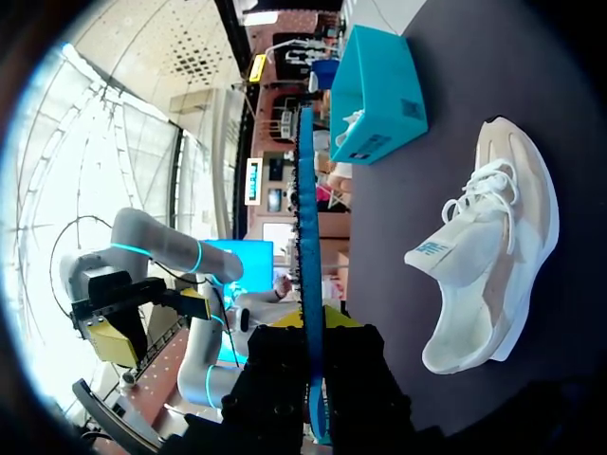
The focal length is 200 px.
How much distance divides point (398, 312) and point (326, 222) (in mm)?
2767

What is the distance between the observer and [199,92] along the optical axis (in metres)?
4.584

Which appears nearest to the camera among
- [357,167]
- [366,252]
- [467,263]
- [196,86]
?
[467,263]

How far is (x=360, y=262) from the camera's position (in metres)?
0.764

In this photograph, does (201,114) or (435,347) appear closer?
(435,347)

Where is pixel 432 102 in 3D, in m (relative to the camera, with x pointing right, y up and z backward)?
(0.228, 0.256, -0.280)

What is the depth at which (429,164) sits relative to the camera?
333 millimetres

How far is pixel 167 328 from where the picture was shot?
412.2 centimetres

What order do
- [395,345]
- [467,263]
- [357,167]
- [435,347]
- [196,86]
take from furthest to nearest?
[196,86] → [357,167] → [395,345] → [435,347] → [467,263]

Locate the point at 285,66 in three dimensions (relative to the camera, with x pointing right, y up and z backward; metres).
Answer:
(-0.952, 5.173, -4.558)

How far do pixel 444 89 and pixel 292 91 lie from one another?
7.447m

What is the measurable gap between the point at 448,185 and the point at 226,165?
730.6cm

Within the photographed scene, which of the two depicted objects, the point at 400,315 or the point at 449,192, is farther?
the point at 400,315

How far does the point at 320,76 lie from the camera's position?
8.467ft

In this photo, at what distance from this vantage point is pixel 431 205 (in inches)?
13.27

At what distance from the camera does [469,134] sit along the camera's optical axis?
0.210 metres

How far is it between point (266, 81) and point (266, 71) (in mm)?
415

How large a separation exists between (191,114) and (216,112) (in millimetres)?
966

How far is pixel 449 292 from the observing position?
0.179m

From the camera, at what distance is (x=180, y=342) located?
2827 millimetres

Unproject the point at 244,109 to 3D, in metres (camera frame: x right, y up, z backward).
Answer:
(-2.757, 4.719, -6.199)

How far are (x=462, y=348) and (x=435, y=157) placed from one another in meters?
0.320

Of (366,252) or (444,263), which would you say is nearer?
(444,263)
